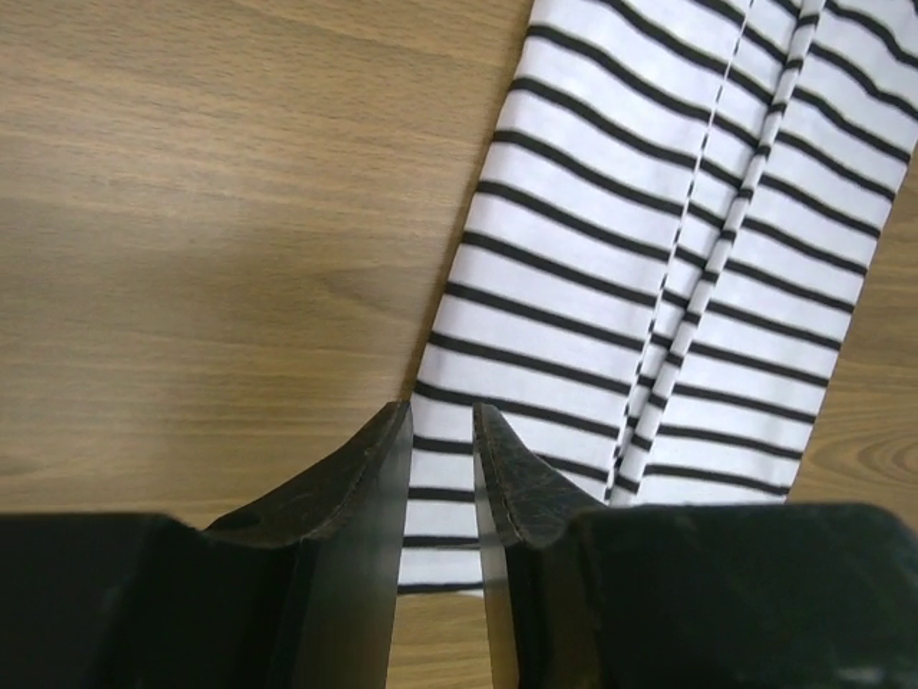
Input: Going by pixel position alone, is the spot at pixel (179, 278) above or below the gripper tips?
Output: above
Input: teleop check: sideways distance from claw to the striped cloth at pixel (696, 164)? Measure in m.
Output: right by 0.101
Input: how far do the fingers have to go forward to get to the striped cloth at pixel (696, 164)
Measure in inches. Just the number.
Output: 4.7
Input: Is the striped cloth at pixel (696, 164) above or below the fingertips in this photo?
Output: above
